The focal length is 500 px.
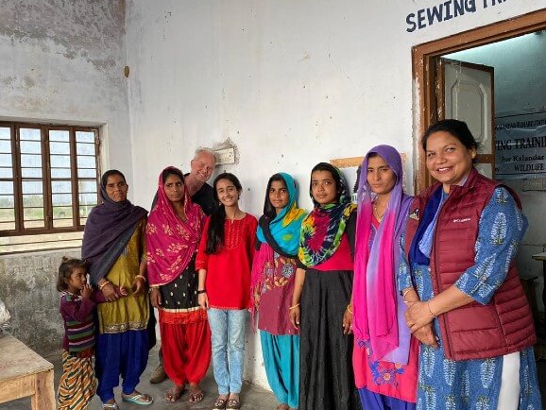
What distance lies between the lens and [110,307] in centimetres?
308

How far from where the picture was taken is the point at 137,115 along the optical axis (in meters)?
4.77

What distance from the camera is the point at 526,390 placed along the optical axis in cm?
175

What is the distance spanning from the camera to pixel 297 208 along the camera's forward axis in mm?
2915

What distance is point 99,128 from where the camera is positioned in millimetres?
4822

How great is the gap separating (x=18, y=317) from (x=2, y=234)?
2.45ft

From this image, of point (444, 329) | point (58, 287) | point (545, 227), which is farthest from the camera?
point (545, 227)

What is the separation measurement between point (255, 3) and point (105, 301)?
2.18m

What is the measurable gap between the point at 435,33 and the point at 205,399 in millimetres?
2570

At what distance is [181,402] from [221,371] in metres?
0.36

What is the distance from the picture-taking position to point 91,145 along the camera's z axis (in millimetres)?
4813

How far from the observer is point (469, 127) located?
261 centimetres

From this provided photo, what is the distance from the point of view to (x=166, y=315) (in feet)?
10.7

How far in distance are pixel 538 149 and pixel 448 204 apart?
12.1 feet

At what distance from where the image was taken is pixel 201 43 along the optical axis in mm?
3859

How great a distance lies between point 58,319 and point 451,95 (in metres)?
3.77

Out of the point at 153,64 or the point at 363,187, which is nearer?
the point at 363,187

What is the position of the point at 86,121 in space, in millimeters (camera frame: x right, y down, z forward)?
(-1746, -782, 4614)

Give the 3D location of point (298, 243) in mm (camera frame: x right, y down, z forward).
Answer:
(138, 212, 2750)

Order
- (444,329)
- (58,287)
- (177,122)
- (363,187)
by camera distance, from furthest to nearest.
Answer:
(177,122), (58,287), (363,187), (444,329)

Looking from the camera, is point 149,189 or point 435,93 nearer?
point 435,93

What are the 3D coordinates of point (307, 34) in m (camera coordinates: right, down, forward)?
(0.20, -1.01, 3.00)

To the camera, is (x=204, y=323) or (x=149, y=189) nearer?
(x=204, y=323)
